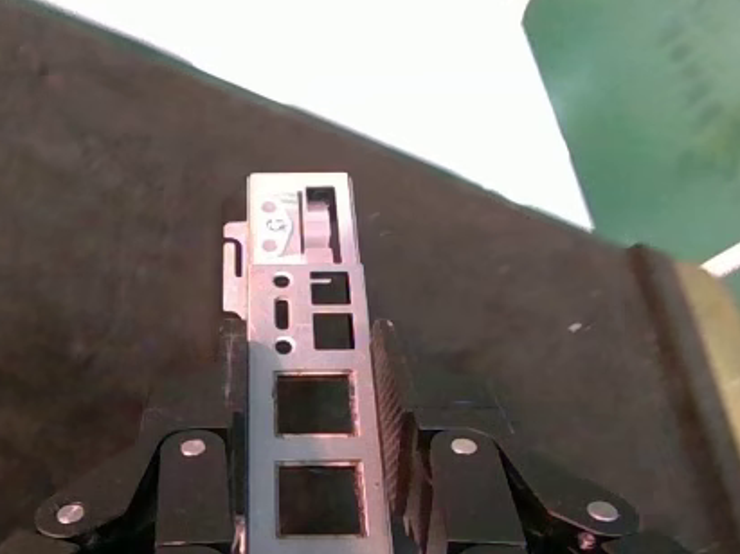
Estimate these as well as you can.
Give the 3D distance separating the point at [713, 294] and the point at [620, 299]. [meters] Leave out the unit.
0.063
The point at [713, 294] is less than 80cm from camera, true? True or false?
true
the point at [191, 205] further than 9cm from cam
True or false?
true
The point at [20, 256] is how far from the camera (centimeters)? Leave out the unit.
17.2
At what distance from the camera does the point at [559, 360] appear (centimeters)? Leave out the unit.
29.4
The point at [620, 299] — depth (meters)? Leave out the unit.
0.334
